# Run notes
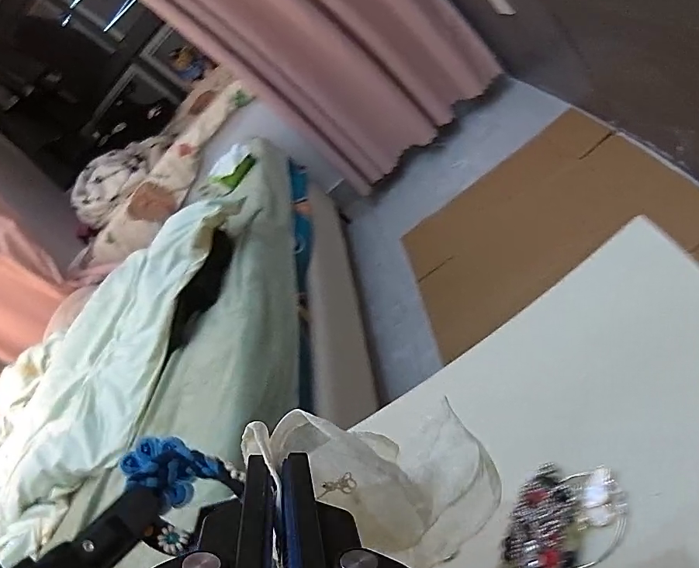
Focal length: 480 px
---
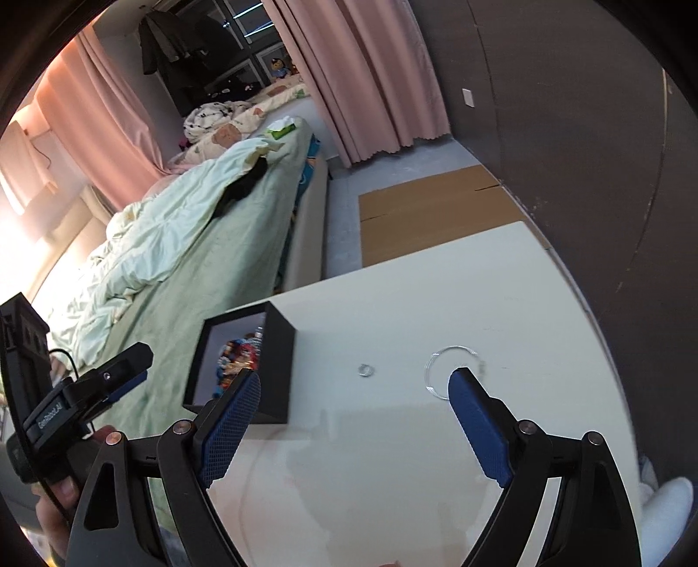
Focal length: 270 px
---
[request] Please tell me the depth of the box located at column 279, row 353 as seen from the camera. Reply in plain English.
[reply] Along the camera's viewing axis, the box located at column 279, row 353 is 0.268 m out.
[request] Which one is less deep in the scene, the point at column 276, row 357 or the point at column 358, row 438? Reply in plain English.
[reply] In the depth comparison of the point at column 276, row 357 and the point at column 358, row 438, the closer one is the point at column 358, row 438.
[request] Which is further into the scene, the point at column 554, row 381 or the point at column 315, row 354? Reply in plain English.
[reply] When the point at column 554, row 381 and the point at column 315, row 354 are compared by camera distance, the farther is the point at column 315, row 354.
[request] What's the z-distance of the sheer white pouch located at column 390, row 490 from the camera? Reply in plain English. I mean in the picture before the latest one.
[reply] Seen from the camera, the sheer white pouch located at column 390, row 490 lies at a depth of 0.152 m.
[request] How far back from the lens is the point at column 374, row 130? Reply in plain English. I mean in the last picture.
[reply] The point at column 374, row 130 appears at a camera distance of 1.334 m.
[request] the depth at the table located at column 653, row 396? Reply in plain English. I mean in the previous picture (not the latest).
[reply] The camera's distance to the table located at column 653, row 396 comes out to 0.219 m.
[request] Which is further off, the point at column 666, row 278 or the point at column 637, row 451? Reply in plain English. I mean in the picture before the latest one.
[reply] Looking at the point at column 666, row 278 and the point at column 637, row 451, the one further back is the point at column 666, row 278.
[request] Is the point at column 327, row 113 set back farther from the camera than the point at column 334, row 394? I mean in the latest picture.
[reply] yes
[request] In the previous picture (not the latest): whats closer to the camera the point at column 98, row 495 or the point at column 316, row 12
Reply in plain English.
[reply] Looking at the point at column 98, row 495 and the point at column 316, row 12, what sits nearer the lens is the point at column 98, row 495.
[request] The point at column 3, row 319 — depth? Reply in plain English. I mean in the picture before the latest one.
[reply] Looking through the camera, the point at column 3, row 319 is about 1.875 m away.
